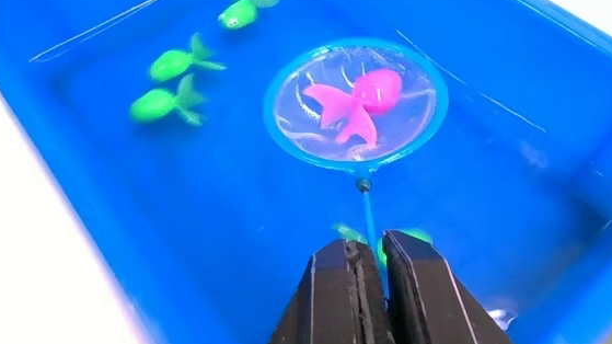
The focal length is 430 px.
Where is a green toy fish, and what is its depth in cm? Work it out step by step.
Position in the image: (157, 104)
Edges: (141, 97), (204, 100)
Apparent size = √((204 - 141)² + (100 - 97)²) = 63 px
Real size ≈ 3.4 cm
Depth = focal length · real size / apparent size = 430 · 3.4 / 63 = 23.2 cm
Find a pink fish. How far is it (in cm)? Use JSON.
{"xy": [376, 94], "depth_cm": 18.3}
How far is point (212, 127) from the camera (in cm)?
23.4
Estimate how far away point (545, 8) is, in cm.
17.7
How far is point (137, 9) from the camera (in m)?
0.27
